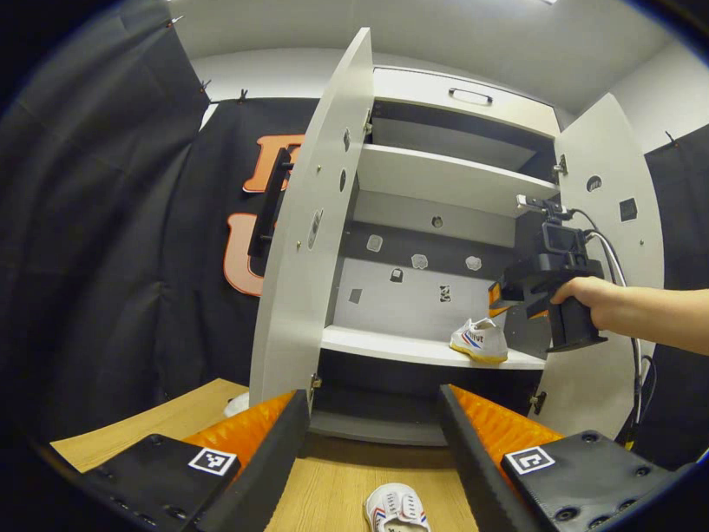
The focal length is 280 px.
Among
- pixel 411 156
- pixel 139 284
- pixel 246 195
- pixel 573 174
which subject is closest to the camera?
pixel 573 174

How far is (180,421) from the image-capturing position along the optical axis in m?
0.519

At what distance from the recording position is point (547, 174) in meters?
0.524

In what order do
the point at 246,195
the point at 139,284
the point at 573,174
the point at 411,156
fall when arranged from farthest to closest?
the point at 246,195 > the point at 139,284 > the point at 411,156 > the point at 573,174

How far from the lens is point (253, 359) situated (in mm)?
238

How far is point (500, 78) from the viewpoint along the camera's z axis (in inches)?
61.44

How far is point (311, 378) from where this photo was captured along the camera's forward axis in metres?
0.437

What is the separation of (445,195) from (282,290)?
618mm

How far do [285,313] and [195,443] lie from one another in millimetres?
208

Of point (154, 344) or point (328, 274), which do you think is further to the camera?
point (154, 344)

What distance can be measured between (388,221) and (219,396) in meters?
0.854

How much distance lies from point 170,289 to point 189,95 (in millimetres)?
896

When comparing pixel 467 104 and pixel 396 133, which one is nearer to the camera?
pixel 467 104

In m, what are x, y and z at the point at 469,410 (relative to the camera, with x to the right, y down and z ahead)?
(0.055, 0.081, 0.111)

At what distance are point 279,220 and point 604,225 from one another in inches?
18.98

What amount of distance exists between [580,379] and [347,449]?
0.546 meters

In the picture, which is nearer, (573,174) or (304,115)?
(573,174)

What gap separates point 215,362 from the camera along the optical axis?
95.5 centimetres

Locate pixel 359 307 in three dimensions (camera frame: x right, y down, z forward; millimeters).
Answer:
(14, 134, 776)

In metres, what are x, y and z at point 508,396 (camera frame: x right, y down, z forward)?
(0.380, 0.376, 0.549)

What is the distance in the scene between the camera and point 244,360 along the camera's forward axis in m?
0.945

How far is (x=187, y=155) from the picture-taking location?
0.885m

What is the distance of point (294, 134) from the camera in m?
1.012
